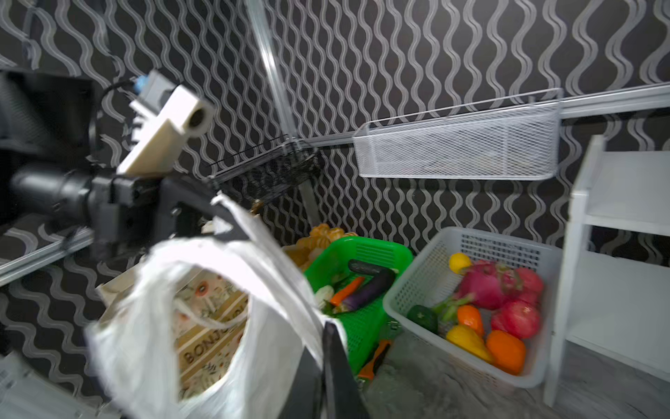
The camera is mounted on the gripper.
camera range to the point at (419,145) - 50.9 cm.
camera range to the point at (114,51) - 54.3 cm.
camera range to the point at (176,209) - 20.0 cm.
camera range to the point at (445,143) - 47.2 cm.
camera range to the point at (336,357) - 7.4 cm.
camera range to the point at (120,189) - 17.0 cm.
